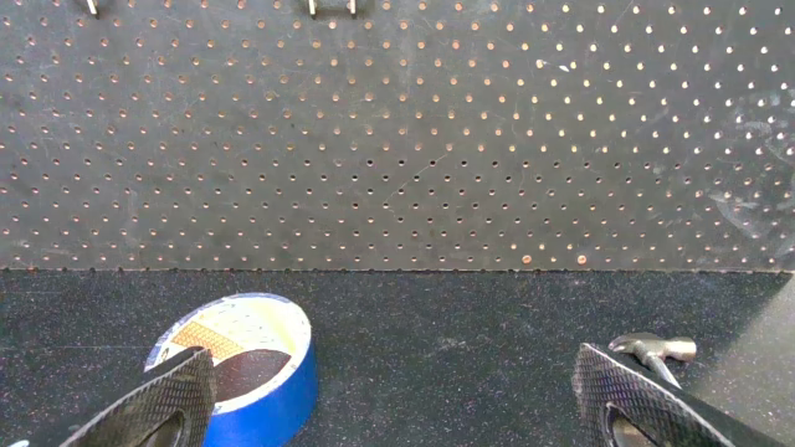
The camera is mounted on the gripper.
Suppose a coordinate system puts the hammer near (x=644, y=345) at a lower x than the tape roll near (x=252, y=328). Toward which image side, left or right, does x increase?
Left.
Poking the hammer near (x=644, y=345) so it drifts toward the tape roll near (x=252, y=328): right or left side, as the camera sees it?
Right.
